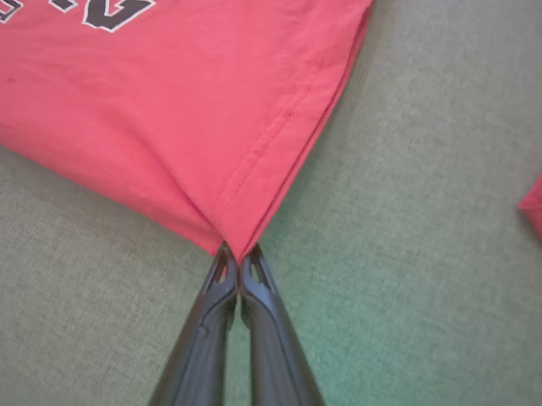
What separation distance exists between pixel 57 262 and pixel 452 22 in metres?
0.291

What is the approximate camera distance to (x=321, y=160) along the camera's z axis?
0.525 feet

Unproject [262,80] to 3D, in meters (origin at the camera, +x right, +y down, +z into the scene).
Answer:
(-0.005, -0.066, 0.156)

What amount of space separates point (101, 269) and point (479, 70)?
0.255 metres

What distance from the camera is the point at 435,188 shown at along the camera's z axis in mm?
157

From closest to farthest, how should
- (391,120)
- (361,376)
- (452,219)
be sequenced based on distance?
1. (361,376)
2. (452,219)
3. (391,120)

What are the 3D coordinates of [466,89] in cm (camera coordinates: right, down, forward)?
(11.5, -6.7, 18.3)

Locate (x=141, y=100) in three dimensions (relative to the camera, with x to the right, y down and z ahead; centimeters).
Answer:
(-7.1, -5.6, 14.9)

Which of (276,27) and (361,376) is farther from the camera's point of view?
(276,27)

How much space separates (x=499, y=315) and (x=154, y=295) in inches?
6.54

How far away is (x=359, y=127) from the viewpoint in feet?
0.554

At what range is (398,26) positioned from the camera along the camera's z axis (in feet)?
0.651

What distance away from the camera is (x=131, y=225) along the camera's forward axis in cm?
14.8

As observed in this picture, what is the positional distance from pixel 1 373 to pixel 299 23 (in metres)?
0.267

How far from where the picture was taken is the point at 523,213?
0.153 m

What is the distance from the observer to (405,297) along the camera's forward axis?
136mm

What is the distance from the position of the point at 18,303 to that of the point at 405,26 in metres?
0.297

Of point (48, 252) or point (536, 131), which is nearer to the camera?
point (48, 252)

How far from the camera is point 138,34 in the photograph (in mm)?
169

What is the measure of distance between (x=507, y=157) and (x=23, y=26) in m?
0.310

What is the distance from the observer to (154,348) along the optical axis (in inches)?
5.07

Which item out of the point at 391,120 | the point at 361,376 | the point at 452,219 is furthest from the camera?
the point at 391,120

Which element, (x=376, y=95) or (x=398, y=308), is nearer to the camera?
(x=398, y=308)
